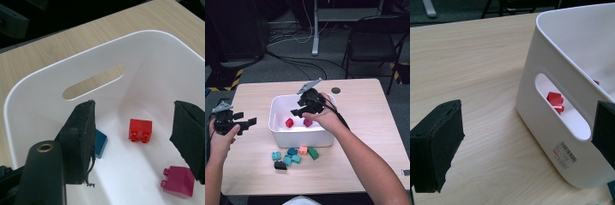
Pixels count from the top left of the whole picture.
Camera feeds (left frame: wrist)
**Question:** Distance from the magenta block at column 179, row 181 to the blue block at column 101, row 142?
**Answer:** Approx. 11.4 centimeters.

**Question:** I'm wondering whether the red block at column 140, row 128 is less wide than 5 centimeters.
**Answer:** Yes.

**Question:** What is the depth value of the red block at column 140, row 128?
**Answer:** Approx. 25.9 centimeters.

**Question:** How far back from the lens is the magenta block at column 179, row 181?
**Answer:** Approx. 22.5 centimeters.

